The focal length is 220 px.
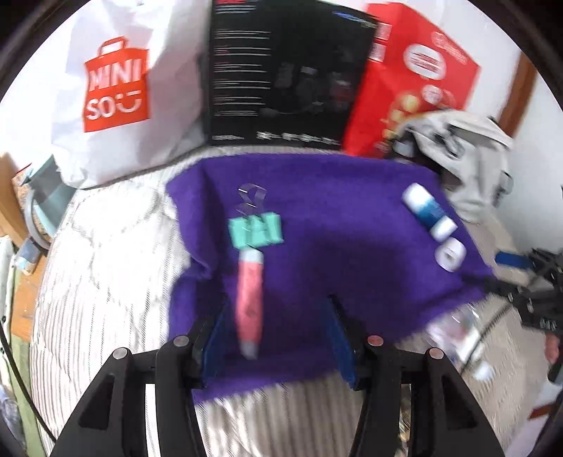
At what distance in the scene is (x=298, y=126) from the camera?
11.03 inches

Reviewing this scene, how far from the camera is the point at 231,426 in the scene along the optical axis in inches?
4.51

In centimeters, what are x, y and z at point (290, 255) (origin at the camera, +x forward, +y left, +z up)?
(19.7, -1.1, -1.1)

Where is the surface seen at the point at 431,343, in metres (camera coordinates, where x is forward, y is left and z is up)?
(0.162, -0.158, -0.102)

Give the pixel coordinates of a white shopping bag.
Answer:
[116,91]

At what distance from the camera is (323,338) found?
6.21 inches

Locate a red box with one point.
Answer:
(415, 77)

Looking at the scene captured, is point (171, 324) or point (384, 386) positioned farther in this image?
point (171, 324)

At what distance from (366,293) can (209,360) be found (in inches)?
6.19

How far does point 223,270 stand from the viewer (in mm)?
178

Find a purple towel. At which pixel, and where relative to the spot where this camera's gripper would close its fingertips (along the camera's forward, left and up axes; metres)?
[352, 264], offset (0.069, -0.072, 0.015)

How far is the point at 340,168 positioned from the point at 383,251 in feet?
0.376

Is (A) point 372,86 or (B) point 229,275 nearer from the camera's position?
(B) point 229,275

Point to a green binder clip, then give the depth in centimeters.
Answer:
(255, 230), 19.1 centimeters

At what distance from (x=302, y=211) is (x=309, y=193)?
0.101ft

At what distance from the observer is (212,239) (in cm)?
17.2

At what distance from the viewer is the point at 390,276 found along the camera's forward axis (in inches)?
7.77

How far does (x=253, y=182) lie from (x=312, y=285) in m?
0.126

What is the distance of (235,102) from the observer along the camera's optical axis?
0.237 metres

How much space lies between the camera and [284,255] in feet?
0.643

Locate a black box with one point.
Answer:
(281,77)

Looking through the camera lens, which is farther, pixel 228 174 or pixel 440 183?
pixel 440 183
